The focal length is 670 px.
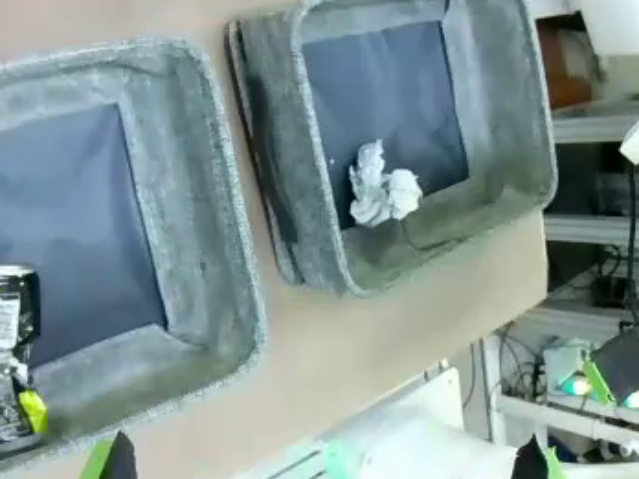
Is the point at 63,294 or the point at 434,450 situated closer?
the point at 63,294

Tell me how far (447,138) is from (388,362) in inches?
7.83

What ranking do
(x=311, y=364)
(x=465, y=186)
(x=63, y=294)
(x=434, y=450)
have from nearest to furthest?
1. (x=63, y=294)
2. (x=311, y=364)
3. (x=465, y=186)
4. (x=434, y=450)

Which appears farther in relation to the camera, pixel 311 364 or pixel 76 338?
pixel 311 364

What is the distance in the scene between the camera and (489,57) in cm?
59.2

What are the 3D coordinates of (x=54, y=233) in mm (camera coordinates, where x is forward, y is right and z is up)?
(401, -168, 5)

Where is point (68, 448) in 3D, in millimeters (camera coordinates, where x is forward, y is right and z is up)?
(356, -146, -121)

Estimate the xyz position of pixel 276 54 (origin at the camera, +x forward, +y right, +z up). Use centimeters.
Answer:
(42.0, -2.7, 12.0)

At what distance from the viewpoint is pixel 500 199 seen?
0.598 meters

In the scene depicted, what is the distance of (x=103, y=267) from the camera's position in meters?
0.419

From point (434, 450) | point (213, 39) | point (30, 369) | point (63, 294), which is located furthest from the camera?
point (434, 450)

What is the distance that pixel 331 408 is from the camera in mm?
526

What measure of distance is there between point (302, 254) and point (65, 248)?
16.2cm

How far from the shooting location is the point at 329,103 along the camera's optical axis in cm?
49.9

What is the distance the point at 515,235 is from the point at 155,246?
35.5cm

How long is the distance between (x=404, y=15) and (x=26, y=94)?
0.309 metres

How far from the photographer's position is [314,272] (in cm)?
46.6

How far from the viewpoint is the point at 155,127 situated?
0.432 metres

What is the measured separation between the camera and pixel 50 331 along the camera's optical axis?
1.315ft

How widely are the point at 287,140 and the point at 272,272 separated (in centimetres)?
10.7

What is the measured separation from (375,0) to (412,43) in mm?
69

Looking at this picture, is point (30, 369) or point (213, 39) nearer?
point (30, 369)

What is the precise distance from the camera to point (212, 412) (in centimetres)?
47.1
